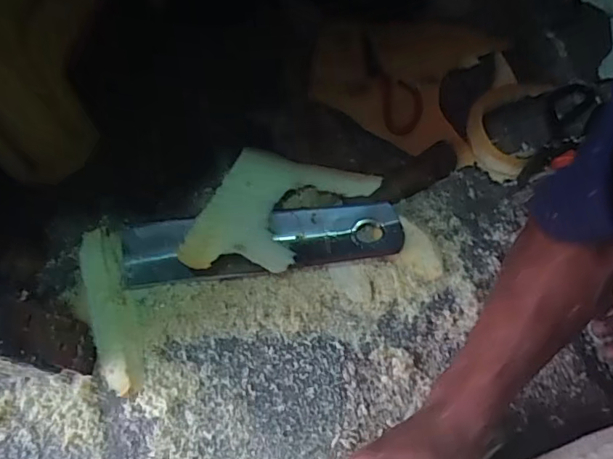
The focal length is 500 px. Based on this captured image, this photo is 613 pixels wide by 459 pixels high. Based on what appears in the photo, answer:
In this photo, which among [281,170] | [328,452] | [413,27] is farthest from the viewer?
[413,27]

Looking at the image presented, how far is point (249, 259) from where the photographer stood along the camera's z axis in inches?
20.26

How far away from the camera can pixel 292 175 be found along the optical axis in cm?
58.1

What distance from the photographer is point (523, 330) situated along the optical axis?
1.190ft

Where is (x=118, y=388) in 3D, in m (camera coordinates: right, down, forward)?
(-0.187, 0.158, 0.494)

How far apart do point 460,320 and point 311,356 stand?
159 millimetres

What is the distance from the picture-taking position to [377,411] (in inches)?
18.92

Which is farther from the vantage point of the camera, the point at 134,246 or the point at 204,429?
the point at 134,246

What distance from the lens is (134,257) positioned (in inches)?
21.60

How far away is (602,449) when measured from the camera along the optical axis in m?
0.36

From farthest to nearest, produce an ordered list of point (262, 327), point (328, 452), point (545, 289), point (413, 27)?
point (413, 27)
point (262, 327)
point (328, 452)
point (545, 289)

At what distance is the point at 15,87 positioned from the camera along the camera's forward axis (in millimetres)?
526

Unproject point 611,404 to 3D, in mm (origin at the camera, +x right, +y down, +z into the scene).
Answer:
(293, 168, 475)

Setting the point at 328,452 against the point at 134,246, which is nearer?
the point at 328,452

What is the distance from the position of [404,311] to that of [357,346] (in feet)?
0.20

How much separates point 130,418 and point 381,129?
1.402 feet

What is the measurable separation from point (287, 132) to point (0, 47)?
0.32 meters

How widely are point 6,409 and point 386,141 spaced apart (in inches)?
19.81

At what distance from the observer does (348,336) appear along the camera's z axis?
51.5 cm

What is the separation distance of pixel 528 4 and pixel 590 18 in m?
0.08

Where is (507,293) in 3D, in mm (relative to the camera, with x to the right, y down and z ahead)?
(152, 48, 375)

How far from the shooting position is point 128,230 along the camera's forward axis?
0.55 metres

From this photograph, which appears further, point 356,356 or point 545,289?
point 356,356
